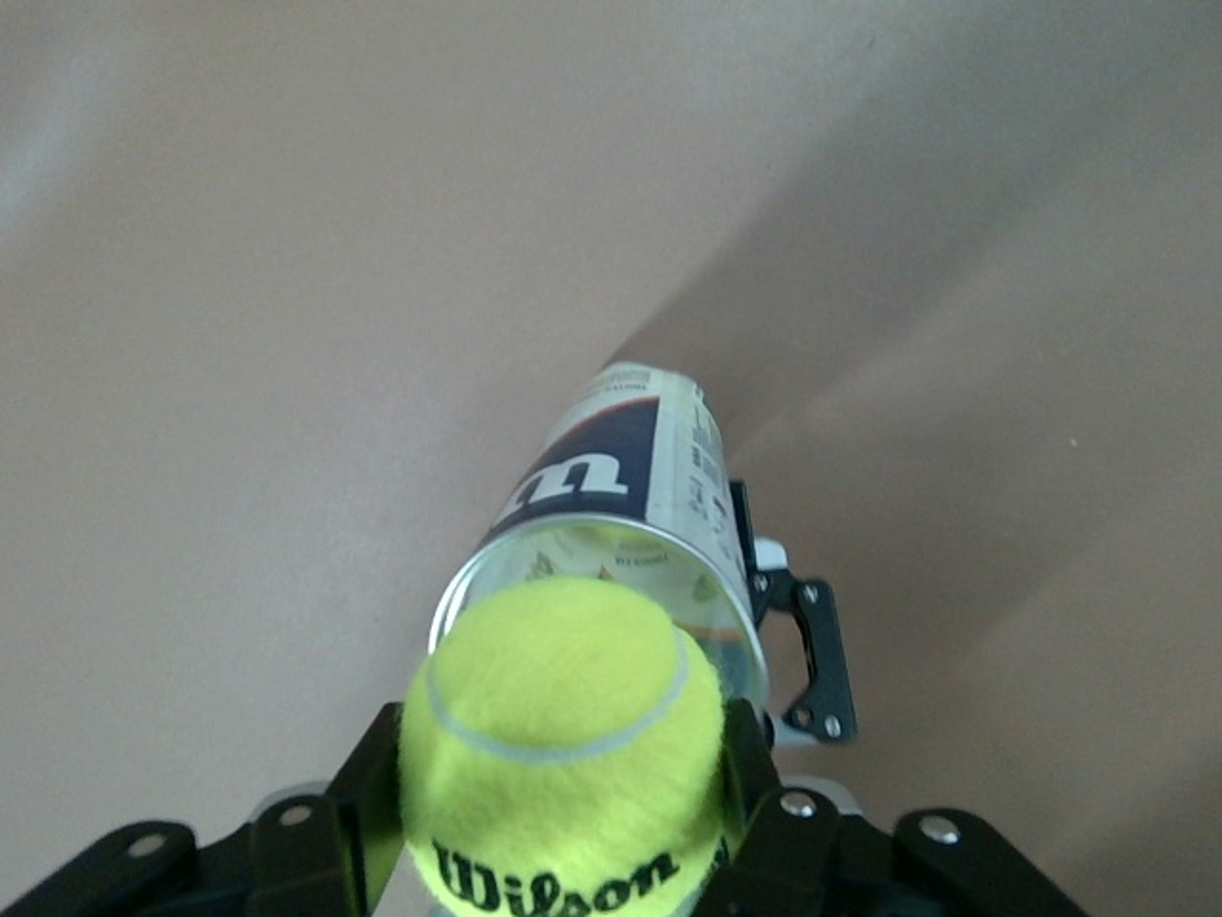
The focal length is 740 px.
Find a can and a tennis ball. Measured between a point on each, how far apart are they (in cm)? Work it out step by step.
Can: at (621, 501), depth ≈ 17.0 cm
Tennis ball: at (562, 736), depth ≈ 12.4 cm
Gap in the image plane ≈ 3.9 cm
Depth gap = 17.0 - 12.4 = 4.6 cm
Total distance = √(gap in the image plane² + depth gap²) = √(3.9² + 4.6²) = 6.0 cm
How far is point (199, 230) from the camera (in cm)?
34.2
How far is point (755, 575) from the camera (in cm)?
27.2
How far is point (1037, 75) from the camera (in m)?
0.298
